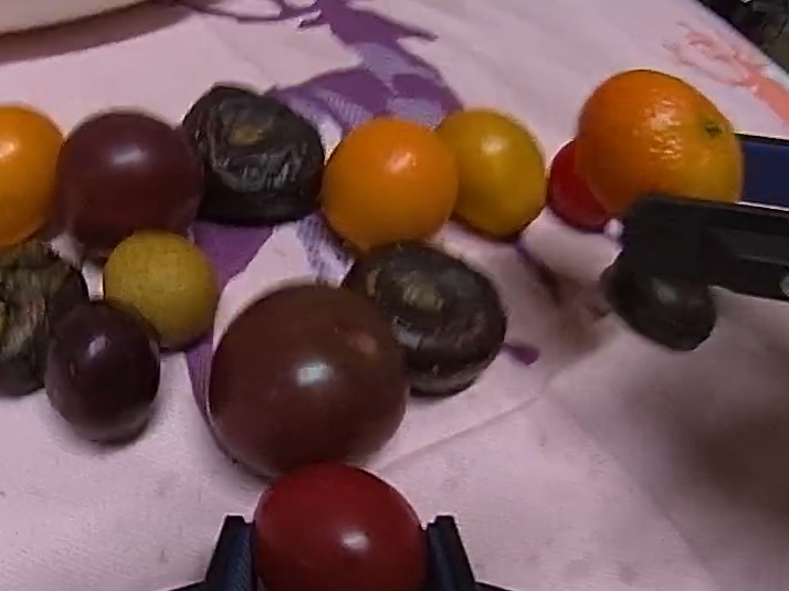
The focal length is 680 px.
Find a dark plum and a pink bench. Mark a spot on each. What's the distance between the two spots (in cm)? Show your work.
Dark plum: pixel (308, 380), depth ≈ 12.2 cm
Pink bench: pixel (623, 529), depth ≈ 15.4 cm
Difference in the image plane ≈ 8.4 cm
Depth difference = 15.4 - 12.2 = 3.2 cm
Straight-line distance = sqrt(difference in the image plane^2 + depth difference^2) = sqrt(8.4^2 + 3.2^2) = 9.0 cm
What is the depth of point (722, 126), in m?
0.13
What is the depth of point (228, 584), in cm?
9.4
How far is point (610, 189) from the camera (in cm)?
13.8
